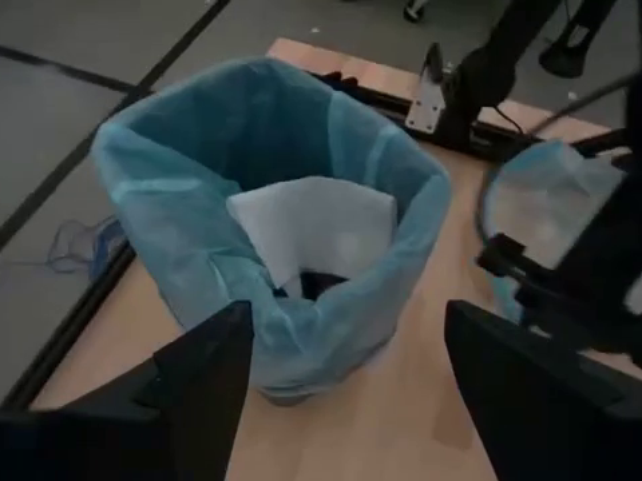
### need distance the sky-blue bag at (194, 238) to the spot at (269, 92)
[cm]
They're about 18 cm apart.

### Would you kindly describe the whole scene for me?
A bin lined with a translucent blue bag stands on a light wooden surface, with a white item and something dark inside it. Black robotic equipment and another pale blue bag-like item are on the right, and the grey floor with dark lines is visible beyond the surface. Dark gripper fingers reach in from the bottom of the view.

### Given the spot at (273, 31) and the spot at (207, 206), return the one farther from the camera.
The more distant is the spot at (273, 31).

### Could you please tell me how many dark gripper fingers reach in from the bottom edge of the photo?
Two gripper fingers.

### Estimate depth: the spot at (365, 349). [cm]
It's about 37 cm away.

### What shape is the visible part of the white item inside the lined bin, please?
Roughly four-sided, with softly curved edges.

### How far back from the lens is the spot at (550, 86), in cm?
Estimated at 234 cm.

